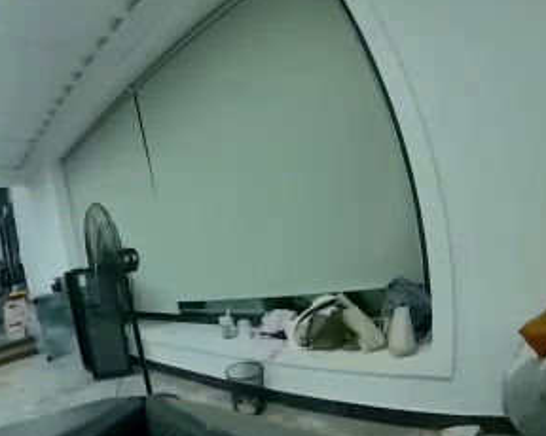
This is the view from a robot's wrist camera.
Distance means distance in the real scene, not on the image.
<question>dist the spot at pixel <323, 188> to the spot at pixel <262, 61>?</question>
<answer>84.8 cm</answer>
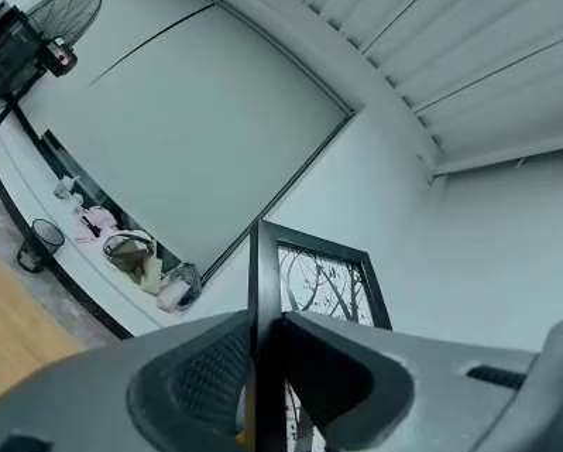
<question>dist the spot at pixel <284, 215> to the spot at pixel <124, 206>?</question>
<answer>113.5 cm</answer>
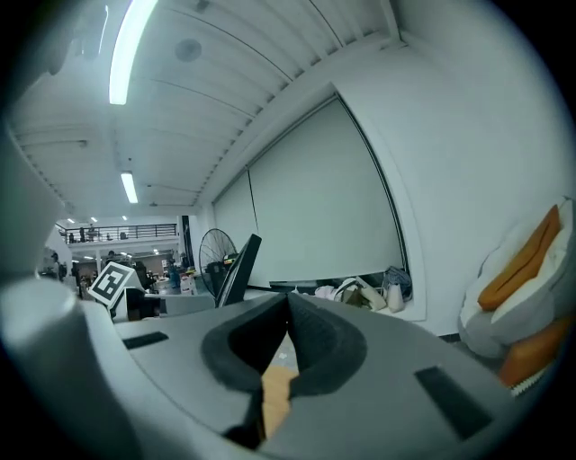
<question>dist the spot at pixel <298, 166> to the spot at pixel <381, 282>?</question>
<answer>155.1 cm</answer>
